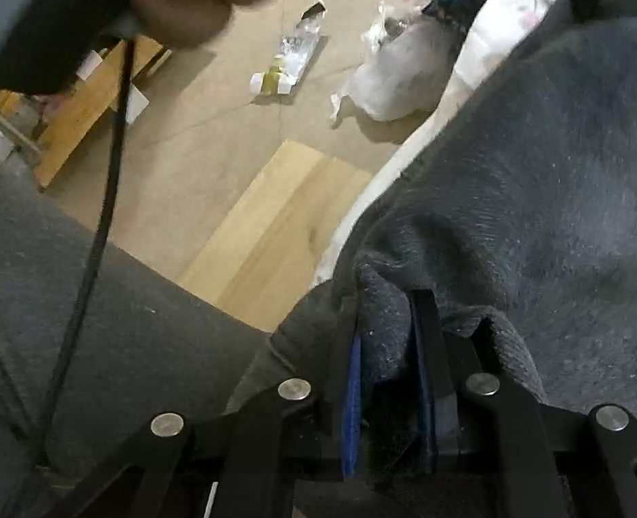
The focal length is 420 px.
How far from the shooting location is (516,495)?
5.3 centimetres

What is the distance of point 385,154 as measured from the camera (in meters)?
0.72

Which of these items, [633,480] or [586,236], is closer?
[633,480]

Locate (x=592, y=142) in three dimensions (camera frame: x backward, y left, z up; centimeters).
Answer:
(-11.8, -9.3, 3.8)

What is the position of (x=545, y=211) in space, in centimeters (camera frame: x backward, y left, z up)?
(-11.7, -7.1, 1.3)

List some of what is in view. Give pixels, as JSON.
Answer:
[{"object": "black cable", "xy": [100, 227]}]

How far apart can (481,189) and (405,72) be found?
0.64 meters

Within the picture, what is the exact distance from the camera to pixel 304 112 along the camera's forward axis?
2.775ft

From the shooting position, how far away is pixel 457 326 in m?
0.10

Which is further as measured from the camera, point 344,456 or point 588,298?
point 588,298

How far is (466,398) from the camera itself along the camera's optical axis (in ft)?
0.25

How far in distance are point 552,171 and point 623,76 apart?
0.180 ft

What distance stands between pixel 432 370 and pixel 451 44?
718mm

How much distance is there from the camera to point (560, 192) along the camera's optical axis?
0.12 meters

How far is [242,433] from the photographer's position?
7.5 cm

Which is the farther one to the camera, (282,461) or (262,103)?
(262,103)

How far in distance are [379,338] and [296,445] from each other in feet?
0.13

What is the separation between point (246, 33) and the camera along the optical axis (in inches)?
42.32
